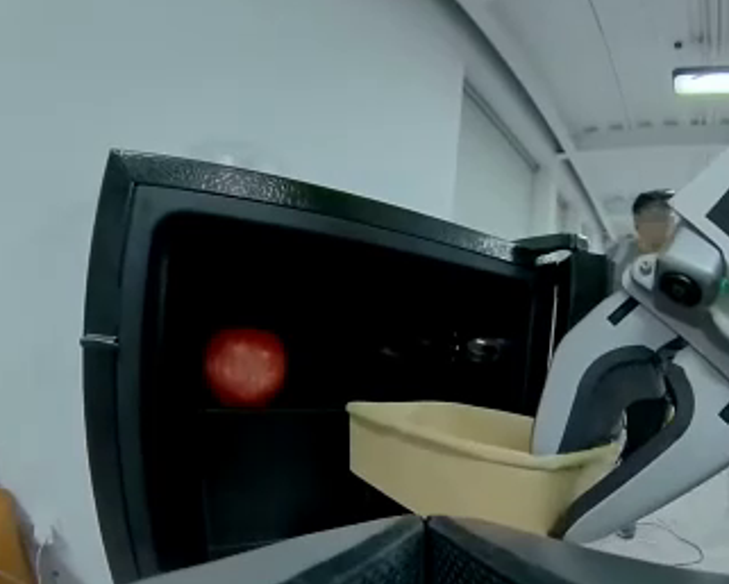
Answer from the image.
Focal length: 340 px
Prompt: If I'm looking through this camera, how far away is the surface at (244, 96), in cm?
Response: Approx. 92.7 cm.

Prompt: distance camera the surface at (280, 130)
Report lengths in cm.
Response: Approx. 101.5 cm.

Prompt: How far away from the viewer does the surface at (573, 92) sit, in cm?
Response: Approx. 221.3 cm.

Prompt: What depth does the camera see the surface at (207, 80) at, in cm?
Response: Approx. 85.3 cm.

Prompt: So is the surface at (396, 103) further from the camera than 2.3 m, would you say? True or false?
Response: False.

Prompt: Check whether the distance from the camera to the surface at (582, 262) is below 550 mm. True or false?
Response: True.

